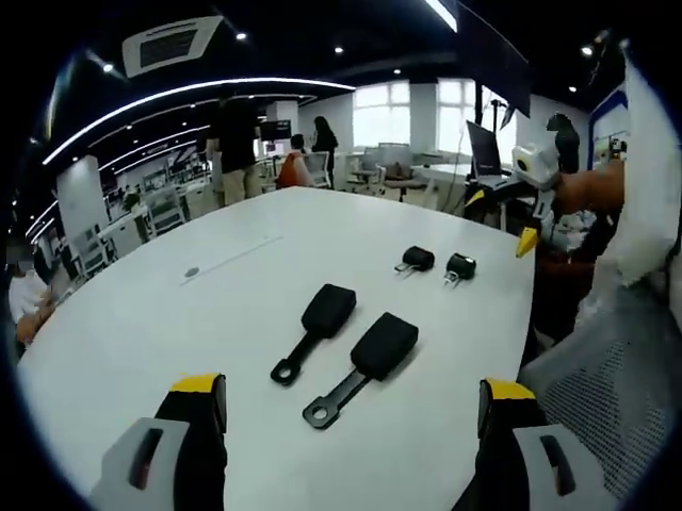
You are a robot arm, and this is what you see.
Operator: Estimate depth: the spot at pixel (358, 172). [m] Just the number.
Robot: 3.541
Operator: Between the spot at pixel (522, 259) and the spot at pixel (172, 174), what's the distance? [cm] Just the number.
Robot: 538.6
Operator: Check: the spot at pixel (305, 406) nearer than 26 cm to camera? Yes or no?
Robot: Yes
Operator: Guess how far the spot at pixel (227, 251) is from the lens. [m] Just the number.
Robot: 0.509
